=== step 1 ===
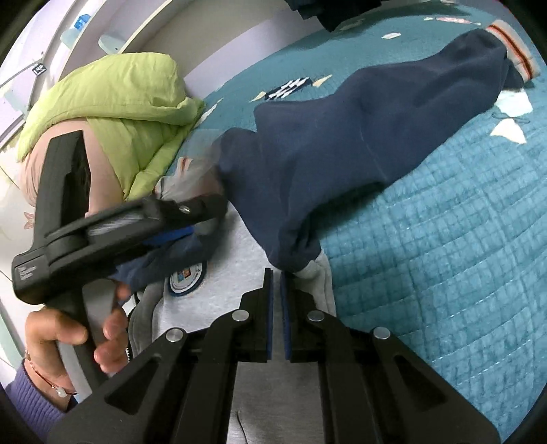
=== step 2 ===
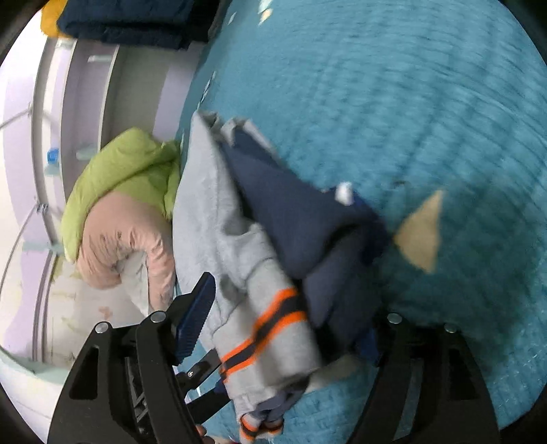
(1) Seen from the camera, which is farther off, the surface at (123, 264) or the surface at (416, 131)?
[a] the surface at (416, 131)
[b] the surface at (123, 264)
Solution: [b]
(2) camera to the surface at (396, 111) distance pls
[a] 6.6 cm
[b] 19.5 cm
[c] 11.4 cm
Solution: [c]
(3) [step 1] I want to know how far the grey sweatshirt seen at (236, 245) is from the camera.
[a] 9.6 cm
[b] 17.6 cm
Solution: [b]
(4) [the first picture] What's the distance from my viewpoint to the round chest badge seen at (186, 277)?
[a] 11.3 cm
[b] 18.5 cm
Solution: [b]
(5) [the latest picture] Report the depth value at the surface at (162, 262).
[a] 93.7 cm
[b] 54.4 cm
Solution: [b]
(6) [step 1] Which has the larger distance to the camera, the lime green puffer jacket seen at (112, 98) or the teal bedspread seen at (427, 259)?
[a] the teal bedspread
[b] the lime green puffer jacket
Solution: [b]
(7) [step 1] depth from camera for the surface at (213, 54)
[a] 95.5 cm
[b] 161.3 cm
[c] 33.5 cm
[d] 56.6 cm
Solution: [d]
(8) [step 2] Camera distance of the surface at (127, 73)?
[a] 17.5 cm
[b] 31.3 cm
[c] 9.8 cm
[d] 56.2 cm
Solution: [d]
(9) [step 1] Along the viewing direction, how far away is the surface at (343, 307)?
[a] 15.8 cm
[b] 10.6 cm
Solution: [b]
